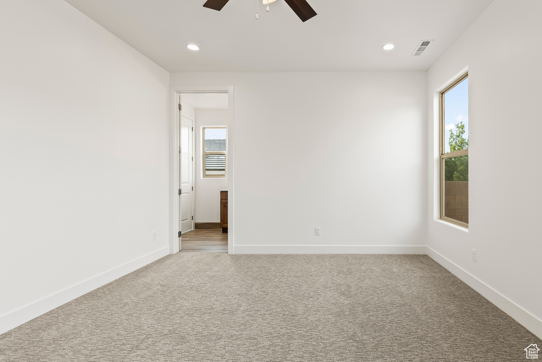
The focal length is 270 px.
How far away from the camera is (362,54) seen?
3.35m

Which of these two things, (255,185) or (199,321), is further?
(255,185)

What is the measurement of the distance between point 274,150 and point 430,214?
2381 millimetres

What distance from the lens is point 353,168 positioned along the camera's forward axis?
393 centimetres

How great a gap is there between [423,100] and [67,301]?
15.8ft

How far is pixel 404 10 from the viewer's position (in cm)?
245

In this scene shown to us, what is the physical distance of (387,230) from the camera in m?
3.92

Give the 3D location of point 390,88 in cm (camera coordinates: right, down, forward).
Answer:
(175, -135, 389)

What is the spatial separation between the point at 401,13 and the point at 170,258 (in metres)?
3.92

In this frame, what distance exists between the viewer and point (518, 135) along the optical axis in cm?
209

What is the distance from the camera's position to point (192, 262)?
3.55 metres

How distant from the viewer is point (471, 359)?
1603mm

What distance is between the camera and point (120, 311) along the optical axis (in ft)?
7.25

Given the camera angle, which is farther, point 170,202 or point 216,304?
point 170,202

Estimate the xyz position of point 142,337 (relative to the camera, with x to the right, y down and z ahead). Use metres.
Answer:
(-0.88, 1.07, 1.84)

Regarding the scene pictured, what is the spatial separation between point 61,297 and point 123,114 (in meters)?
1.92

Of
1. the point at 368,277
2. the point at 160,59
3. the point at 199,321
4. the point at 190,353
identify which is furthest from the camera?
the point at 160,59

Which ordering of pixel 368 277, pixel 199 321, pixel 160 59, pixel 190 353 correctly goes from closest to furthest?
pixel 190 353 < pixel 199 321 < pixel 368 277 < pixel 160 59

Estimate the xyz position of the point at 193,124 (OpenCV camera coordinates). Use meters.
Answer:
(-1.79, -1.29, 6.16)

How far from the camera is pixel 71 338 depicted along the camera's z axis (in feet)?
6.01

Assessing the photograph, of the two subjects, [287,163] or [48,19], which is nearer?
[48,19]

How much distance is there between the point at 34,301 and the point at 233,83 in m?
3.30

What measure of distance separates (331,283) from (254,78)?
9.75 feet
